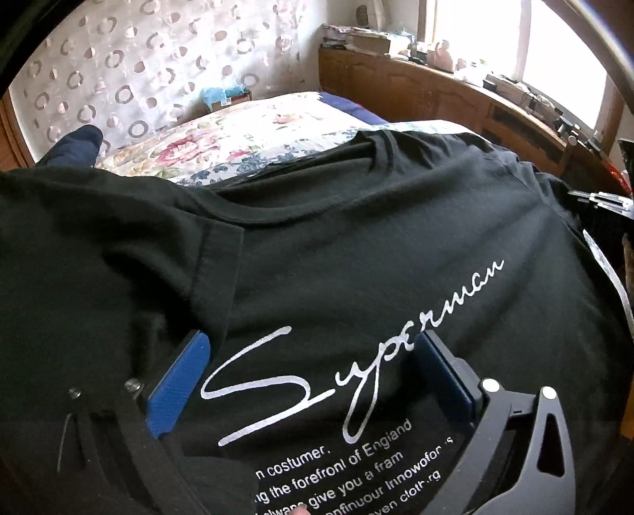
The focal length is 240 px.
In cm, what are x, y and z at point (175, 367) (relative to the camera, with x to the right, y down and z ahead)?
(-5.0, 3.7, 7.6)

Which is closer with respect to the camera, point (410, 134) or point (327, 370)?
point (327, 370)

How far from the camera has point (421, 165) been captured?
199 mm

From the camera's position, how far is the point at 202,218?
0.451 ft

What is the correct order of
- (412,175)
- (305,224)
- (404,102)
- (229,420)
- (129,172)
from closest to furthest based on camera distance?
(229,420), (305,224), (412,175), (129,172), (404,102)

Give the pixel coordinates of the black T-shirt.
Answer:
(357, 246)

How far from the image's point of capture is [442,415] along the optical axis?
0.087m

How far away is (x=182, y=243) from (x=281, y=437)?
0.107 metres

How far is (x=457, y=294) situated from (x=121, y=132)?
2.022 m

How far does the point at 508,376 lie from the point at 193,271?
182 mm

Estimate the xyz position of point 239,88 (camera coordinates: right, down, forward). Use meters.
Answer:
(-0.519, -1.294, 1.374)

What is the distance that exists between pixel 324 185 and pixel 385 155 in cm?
7.6

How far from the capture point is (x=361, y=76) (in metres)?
1.320

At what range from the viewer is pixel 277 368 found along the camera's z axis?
102mm

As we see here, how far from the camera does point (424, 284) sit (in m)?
0.128

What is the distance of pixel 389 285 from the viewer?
0.413ft

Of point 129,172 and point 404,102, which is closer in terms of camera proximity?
point 129,172

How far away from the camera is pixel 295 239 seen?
143 millimetres
